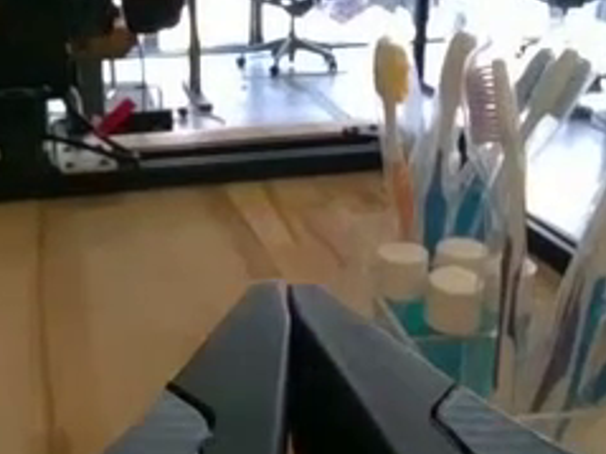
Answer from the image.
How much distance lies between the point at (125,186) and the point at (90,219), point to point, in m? Approximately 0.069 m.
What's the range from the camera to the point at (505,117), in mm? Roughly 365 mm.
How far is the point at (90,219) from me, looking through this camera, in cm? About 66.1 cm from the camera.
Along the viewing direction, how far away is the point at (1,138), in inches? Its depth is about 27.1 in.
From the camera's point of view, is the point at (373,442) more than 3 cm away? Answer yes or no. yes
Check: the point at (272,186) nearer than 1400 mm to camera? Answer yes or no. yes
